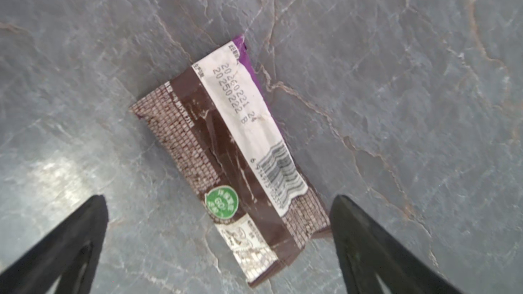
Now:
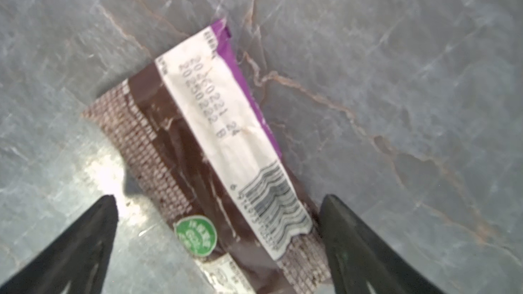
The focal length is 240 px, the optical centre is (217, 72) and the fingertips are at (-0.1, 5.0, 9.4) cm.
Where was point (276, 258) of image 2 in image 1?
[281, 215]
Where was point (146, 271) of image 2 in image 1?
[161, 241]
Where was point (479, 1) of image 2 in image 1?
[413, 49]
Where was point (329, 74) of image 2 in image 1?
[318, 88]
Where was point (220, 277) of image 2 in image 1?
[239, 235]
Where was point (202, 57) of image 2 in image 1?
[229, 63]
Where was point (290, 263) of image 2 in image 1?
[291, 219]
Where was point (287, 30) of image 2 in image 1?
[293, 52]
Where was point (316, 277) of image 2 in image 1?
[309, 230]
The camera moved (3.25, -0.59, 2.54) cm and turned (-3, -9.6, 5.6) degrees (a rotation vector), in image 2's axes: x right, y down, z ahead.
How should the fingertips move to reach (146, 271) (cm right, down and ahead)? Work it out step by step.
Same point in image 1: (161, 241)
Lens distortion: small
With the camera's turn undone = (161, 241) rotated by (3, 9.6, -5.6) degrees = (218, 222)
Shift in x = 218 - 146 = 72 px
Pixels from centre = 218 - 217 = 1 px
Depth = (focal length * move right - pixels from centre * move ahead) / shift = (240 * 3.25 - 1 * 2.54) / 72 = (780 - 2.54) / 72 = 777.46 / 72 = 10.8 cm
Right of the camera ~ -3.2 cm
Down from the camera ~ 8.4 cm
Offset = (right, down, depth) - fingertips = (-3.2, 8.4, 10.8) - (-0.1, 5.0, 9.4) = (-3.1, 3.4, 1.4) cm
Between the fingers? no
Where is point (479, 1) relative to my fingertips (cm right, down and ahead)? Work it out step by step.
Same point in image 1: (413, 49)
Lens distortion: small
With the camera's turn undone = (413, 49) rotated by (3, 9.6, -5.6) degrees = (489, 6)
Shift in x = 489 - 479 = 10 px
Pixels from centre = 489 - 217 = 272 px
Depth = (focal length * move right - pixels from centre * move ahead) / shift = (240 * 3.25 - 272 * 2.54) / 10 = (780 - 690.88) / 10 = 89.12 / 10 = 8.9 cm
Right of the camera = (x - centre x) * depth / focal length = (479 - 217) * 8.9 / 240 = 9.7 cm
Down from the camera = (y - centre y) * depth / focal length = (1 - 72) * 8.9 / 240 = -2.6 cm
Offset = (right, down, depth) - fingertips = (9.7, -2.6, 8.9) - (-0.1, 5.0, 9.4) = (9.8, -7.6, -0.5) cm
Between the fingers? no
